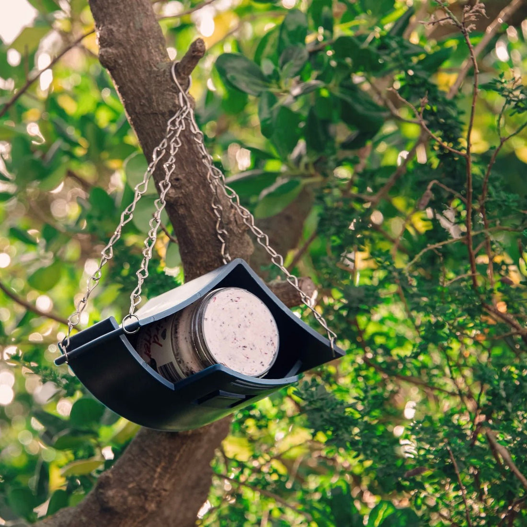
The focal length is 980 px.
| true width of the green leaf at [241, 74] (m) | 0.036 |
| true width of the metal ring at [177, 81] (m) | 0.016 |
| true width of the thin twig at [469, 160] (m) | 0.007 |
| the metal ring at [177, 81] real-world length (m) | 0.034 |
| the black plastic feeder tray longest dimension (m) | 0.233 |
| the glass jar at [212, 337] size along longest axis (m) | 0.122 |
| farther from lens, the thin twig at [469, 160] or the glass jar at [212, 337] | thin twig |
